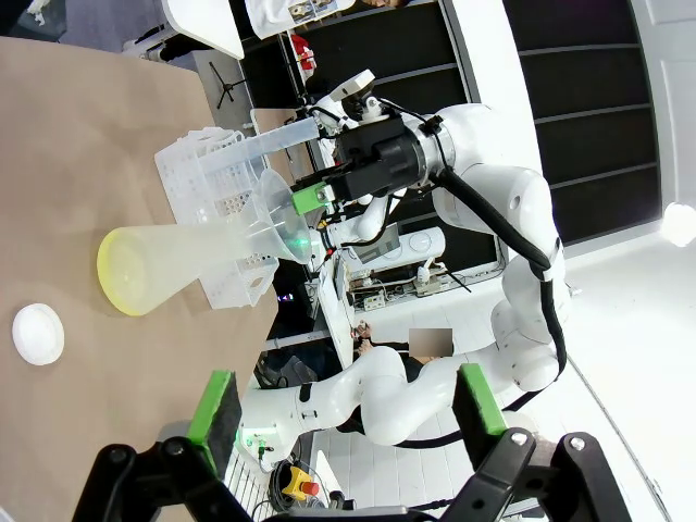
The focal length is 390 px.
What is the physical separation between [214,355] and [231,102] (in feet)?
11.610

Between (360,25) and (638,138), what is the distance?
3860 millimetres

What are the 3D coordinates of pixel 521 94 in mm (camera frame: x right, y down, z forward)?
(1968, -1957, 3798)

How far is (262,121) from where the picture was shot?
1694mm

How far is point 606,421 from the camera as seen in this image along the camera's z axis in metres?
2.384

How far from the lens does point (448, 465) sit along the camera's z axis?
2630 mm

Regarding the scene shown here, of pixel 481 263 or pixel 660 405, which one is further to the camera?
pixel 481 263

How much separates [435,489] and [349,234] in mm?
1950

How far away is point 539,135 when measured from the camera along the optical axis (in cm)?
402.8

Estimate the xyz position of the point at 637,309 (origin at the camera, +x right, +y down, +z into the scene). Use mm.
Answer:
(3048, 418, 3292)

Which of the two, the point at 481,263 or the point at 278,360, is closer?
the point at 278,360

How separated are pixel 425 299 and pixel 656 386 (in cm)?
300.9

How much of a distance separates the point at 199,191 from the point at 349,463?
2.943 metres

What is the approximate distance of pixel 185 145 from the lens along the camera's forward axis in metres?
0.515

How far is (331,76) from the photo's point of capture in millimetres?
3911

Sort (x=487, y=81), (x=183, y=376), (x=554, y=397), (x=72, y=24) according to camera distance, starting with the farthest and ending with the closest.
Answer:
(x=487, y=81)
(x=554, y=397)
(x=72, y=24)
(x=183, y=376)

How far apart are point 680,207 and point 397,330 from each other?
10.687 feet

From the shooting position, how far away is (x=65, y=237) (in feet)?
1.059

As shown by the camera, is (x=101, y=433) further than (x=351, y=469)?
No

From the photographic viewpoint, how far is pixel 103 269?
362 mm

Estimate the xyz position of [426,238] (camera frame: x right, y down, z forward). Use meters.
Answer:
(0.885, -0.331, 4.207)

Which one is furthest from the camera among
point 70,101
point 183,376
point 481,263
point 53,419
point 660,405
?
point 481,263

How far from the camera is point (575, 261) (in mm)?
4539
